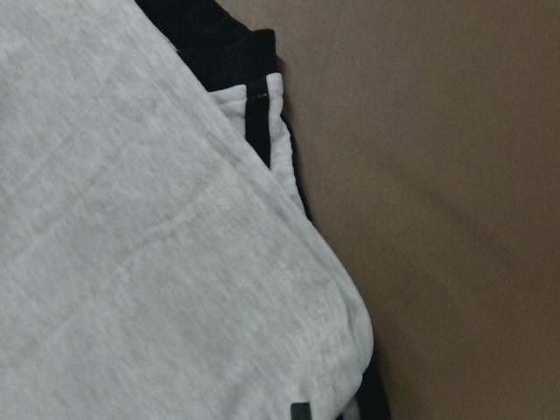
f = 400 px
### Distance of the surface at (x=490, y=223) from the lens?
(A) 303 millimeters (B) 162 millimeters (C) 86 millimeters
B

### I'm trying to figure out how much farther back the surface at (x=63, y=26) is than the surface at (x=129, y=376). Any idea?
(A) 27 millimeters (B) 94 millimeters (C) 14 millimeters (D) 50 millimeters
A

### How far from the camera would you say the surface at (x=183, y=252) is?
(A) 119 millimeters (B) 174 millimeters
B

### camera to the surface at (x=535, y=279) distance pls
(A) 48 millimeters (B) 86 millimeters (C) 157 millimeters (D) 285 millimeters
C

### Report the depth value at the surface at (x=199, y=330).
(A) 85 millimeters (B) 169 millimeters
B

### Work out how far the surface at (x=242, y=397) is from the camera's viewpoint.
(A) 162 millimeters (B) 355 millimeters (C) 778 millimeters (D) 74 millimeters
A

